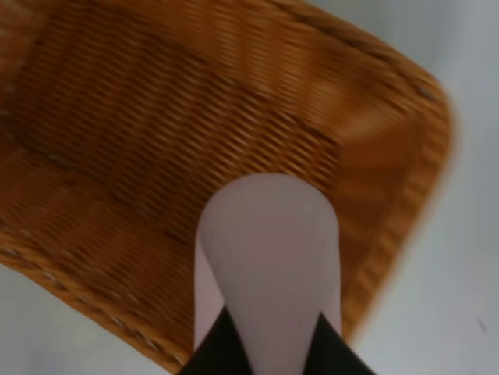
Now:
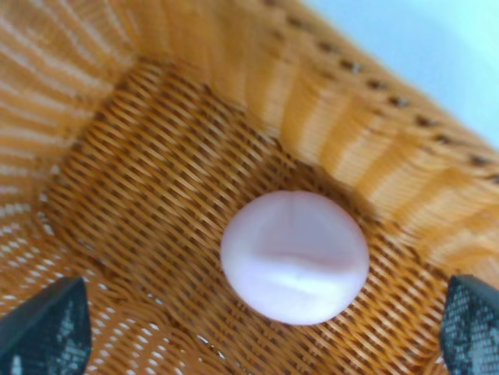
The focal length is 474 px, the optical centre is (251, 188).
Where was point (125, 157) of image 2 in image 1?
[63, 72]
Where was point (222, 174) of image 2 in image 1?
[142, 78]
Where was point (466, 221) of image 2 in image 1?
[311, 72]
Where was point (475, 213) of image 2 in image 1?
[312, 61]
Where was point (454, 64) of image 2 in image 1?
out of view
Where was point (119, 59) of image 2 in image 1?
out of view
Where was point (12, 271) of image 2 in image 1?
out of view
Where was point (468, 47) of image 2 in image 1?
out of view
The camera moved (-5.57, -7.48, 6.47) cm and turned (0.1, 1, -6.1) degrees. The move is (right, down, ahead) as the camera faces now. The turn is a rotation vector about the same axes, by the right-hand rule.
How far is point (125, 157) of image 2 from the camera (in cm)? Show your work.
In image 1: (63, 72)
Lens distortion: small
Corrected for the turn = (63, 72) rotated by (-0.1, -1, 6.1) degrees = (67, 52)
Parallax in y = 52 - 157 = -105 px
Pixels from centre = 52 - 188 = -136 px
Depth = (focal length * move down - pixels from centre * move ahead) / parallax = (474 * (-7.48) - (-136) * 6.47) / (-105) = (-3545.52 - (-879.92)) / (-105) = -2665.6 / (-105) = 25.4 cm
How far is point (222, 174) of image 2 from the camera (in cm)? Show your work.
In image 1: (142, 78)
Lens distortion: small
Corrected for the turn = (142, 78) rotated by (-0.1, -1, 6.1) degrees = (146, 67)
Parallax in y = 67 - 174 = -107 px
Pixels from centre = 67 - 188 = -121 px
Depth = (focal length * move down - pixels from centre * move ahead) / parallax = (474 * (-7.48) - (-121) * 6.47) / (-107) = (-3545.52 - (-782.87)) / (-107) = -2762.65 / (-107) = 25.8 cm
